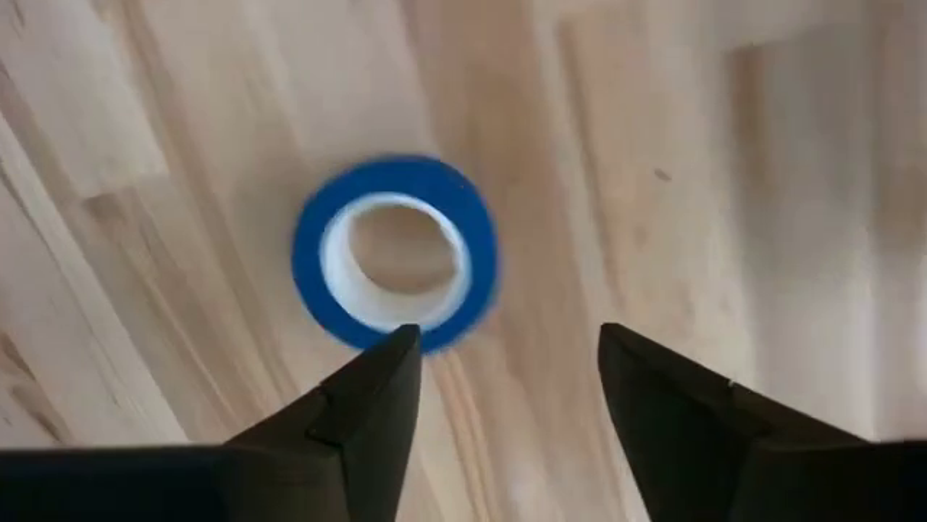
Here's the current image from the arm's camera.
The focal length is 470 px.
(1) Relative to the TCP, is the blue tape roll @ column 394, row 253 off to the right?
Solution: No.
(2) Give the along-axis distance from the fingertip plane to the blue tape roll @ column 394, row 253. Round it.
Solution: 0.06 m.
